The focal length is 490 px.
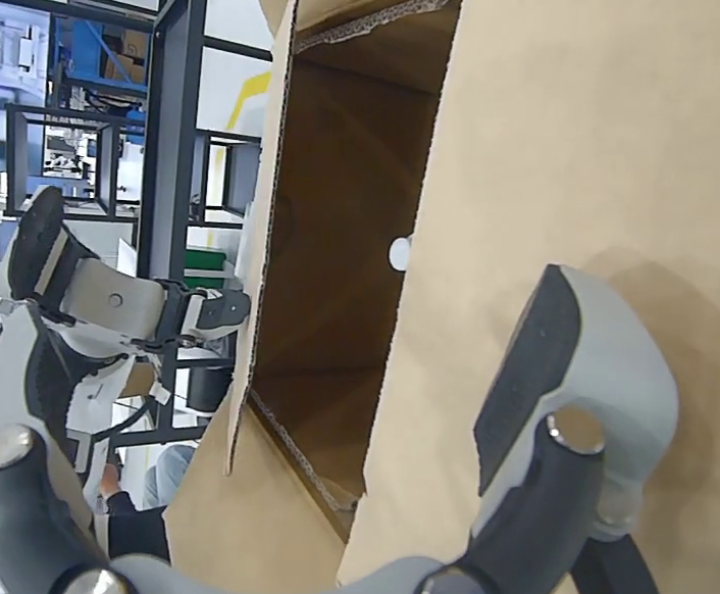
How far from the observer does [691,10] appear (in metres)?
0.113

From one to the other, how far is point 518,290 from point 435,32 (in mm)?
141

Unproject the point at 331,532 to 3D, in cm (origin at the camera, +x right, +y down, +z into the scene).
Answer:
(-1.6, 11.0, 23.5)

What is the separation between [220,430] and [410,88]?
0.278 meters

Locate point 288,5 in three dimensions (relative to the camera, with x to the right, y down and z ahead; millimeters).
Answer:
(-41, -159, 254)

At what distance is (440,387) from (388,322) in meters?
0.229

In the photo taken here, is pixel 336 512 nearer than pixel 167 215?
Yes

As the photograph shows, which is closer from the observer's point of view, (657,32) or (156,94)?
(657,32)

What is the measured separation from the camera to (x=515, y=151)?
0.147 meters

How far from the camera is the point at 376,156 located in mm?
354

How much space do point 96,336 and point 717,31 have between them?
321 millimetres

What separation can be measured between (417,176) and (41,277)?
0.264 meters

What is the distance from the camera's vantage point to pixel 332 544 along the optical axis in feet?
0.762

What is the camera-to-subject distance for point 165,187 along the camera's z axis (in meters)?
0.900

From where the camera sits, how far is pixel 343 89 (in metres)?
0.326

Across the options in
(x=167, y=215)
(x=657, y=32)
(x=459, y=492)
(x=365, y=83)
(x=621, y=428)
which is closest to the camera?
(x=621, y=428)

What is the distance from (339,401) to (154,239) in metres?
0.781

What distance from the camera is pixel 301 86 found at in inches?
12.23

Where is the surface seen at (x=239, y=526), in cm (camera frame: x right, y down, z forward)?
(-7.2, 13.4, 28.5)

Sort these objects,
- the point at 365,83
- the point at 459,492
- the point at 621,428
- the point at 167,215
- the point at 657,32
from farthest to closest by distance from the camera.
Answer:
the point at 167,215, the point at 365,83, the point at 459,492, the point at 657,32, the point at 621,428

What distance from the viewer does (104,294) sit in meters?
0.282

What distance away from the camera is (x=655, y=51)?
11.9cm

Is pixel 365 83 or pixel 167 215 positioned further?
pixel 167 215
